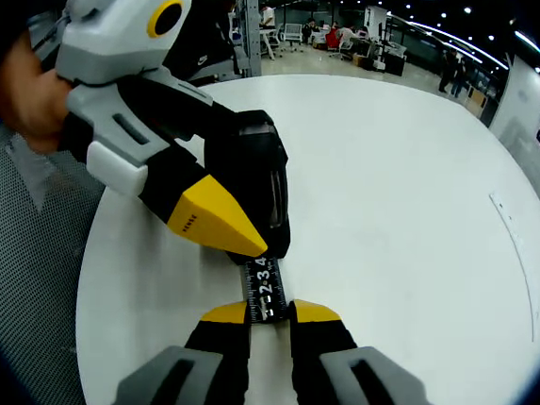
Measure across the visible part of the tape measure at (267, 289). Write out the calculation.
Real span ≈ 2.3 cm
Opposite edges: (247, 292), (282, 287)
Span in pixels = √((282 − 247)² + (292 − 287)²) = 35 px
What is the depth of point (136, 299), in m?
0.12
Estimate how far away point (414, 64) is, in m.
3.60
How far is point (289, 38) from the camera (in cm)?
356.1
